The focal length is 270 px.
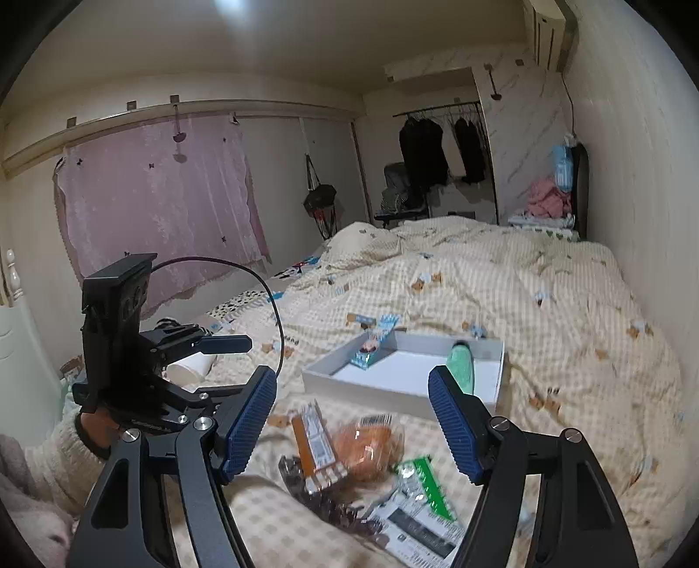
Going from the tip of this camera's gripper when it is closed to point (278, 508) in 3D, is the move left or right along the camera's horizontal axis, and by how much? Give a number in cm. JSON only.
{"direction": "left", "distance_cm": 5.5}

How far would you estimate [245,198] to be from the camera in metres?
1.775

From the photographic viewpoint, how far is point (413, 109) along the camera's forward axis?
220.2 centimetres

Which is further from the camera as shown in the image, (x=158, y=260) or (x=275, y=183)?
(x=275, y=183)

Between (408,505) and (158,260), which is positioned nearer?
(408,505)

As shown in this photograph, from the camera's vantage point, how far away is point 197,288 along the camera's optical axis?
1.566 metres

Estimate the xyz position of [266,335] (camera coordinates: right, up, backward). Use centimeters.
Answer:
(-21.7, -9.2, -65.7)

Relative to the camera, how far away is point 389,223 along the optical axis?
2488 mm

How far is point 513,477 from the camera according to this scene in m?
0.052

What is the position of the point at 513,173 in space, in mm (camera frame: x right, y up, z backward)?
(1241, 975, -1648)

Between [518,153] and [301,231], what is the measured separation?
1933 mm

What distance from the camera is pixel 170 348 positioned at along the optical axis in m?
0.207

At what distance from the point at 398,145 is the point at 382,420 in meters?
2.911

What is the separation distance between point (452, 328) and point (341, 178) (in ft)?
8.437

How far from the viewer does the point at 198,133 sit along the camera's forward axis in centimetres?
136.3

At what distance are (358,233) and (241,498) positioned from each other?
44.12 inches

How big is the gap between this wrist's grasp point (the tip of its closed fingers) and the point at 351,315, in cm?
49.7

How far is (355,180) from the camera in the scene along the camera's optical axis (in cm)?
282.9

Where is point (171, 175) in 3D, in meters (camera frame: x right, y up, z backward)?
(-1.145, 0.784, -1.288)

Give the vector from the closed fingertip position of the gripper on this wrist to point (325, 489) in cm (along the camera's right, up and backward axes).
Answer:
(-2.4, -12.3, -5.6)

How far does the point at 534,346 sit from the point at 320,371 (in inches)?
13.99

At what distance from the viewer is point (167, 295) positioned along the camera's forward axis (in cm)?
139.8

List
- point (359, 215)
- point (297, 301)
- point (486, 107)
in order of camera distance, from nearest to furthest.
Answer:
point (297, 301)
point (486, 107)
point (359, 215)

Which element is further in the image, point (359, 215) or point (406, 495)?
point (359, 215)

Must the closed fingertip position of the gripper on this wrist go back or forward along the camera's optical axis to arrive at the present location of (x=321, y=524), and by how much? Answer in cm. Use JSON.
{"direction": "forward", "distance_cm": 2.1}

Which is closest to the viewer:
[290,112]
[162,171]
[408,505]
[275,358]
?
[408,505]

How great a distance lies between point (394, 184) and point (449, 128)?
2.907 feet
